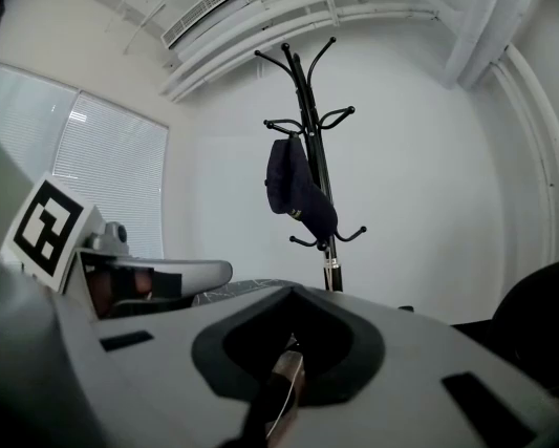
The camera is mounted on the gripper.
Question: What distance is point (x=388, y=112) from the camera at?
Answer: 0.772m

Question: What distance is point (x=283, y=96) from the camera at?
Answer: 1.127m

Question: What distance is point (x=286, y=112) from the camera at?
Answer: 1.121m

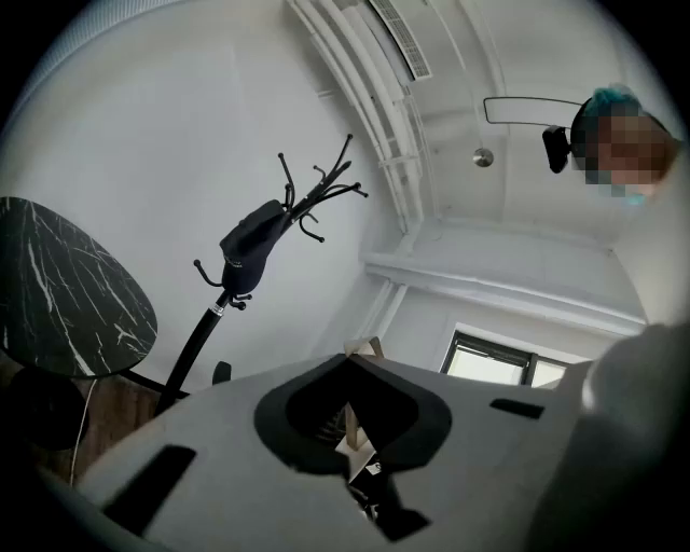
Question: What distance is point (x=247, y=232) from the camera at?
Answer: 0.349m

Question: What distance is point (x=242, y=139) from the camera at?
Answer: 0.759m

Question: What distance is point (x=358, y=229) from the camera at?
Answer: 1.720m

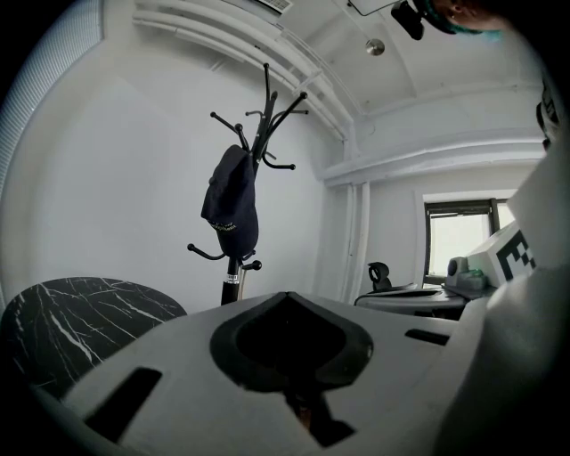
Question: What distance is point (x=346, y=184) from the camera at?
Answer: 1.596m

Question: What distance is point (x=321, y=206) from the camera at?
Answer: 1.634m

Question: What distance is point (x=191, y=126) from the camera at?
Answer: 0.745m

